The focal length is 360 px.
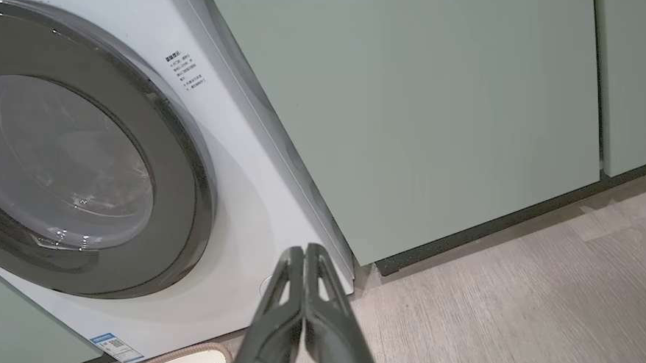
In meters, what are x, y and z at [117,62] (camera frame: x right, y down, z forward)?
(-0.246, -0.142, 0.416)

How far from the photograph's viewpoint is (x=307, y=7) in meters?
0.427

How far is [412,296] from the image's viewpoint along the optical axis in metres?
0.656

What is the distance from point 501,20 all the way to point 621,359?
0.449 metres

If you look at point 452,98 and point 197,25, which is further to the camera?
point 452,98

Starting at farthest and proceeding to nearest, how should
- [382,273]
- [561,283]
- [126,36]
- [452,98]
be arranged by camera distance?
[382,273] → [561,283] → [452,98] → [126,36]

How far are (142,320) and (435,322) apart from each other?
0.579 meters

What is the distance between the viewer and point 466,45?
0.463 m

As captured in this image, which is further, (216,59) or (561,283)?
(561,283)

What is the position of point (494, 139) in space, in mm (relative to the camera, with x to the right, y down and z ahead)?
(248, -60, 535)

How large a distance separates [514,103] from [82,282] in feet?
2.506

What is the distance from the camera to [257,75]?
0.463 metres

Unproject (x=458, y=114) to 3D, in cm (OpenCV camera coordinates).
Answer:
(18.7, -9.2, 51.0)

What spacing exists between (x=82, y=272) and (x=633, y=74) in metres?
0.909

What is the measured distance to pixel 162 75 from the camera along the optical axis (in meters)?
0.449

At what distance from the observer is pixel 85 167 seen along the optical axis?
55.4 cm

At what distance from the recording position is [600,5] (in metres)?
0.452

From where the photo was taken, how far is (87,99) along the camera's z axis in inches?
18.14

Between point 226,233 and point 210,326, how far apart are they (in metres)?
0.268

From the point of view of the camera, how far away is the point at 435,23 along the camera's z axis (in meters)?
0.446

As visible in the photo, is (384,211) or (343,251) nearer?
(384,211)

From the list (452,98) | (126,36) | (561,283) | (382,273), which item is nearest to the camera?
(126,36)

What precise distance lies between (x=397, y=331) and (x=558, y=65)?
46.3 centimetres
